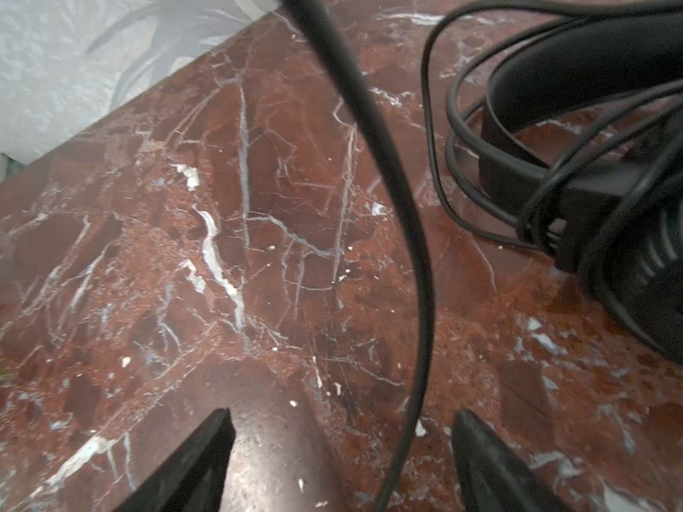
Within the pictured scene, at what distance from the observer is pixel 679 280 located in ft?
0.286

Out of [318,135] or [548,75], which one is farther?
[318,135]

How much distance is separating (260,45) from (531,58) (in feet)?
1.063

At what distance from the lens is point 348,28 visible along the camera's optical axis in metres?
0.329

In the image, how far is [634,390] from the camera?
123mm

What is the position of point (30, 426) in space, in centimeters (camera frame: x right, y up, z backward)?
(-20.6, -10.6, -18.7)

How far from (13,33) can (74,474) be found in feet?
1.611

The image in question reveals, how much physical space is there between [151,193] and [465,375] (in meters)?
0.298

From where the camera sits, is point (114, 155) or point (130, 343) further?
point (114, 155)

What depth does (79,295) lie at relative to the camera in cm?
23.4

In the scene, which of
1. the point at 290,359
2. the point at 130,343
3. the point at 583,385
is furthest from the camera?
the point at 130,343

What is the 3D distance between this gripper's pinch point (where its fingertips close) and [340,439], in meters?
0.057

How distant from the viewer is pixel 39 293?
24.7 cm

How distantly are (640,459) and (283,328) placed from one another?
0.167 metres

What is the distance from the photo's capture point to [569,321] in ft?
0.461

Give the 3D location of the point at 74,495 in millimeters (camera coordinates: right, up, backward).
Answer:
(-150, -126, -159)

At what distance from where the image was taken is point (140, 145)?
323 mm

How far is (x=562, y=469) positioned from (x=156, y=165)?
373mm

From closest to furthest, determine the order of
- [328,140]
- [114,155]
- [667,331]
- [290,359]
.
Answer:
[667,331]
[290,359]
[328,140]
[114,155]

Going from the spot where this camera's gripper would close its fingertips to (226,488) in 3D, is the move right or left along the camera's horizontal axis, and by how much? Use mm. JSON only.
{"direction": "left", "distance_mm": 55}

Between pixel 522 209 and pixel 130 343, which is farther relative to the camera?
pixel 130 343

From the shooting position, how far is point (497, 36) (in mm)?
257

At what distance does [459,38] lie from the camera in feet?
0.881

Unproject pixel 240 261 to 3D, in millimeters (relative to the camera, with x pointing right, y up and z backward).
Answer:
(-74, -4, -208)

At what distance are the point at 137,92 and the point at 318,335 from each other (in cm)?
50.3

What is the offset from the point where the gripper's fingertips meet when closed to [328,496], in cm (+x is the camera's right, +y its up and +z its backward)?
(-0.4, -5.2, -3.7)

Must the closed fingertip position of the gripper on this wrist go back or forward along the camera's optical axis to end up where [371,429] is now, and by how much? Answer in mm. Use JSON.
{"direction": "forward", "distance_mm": 45}
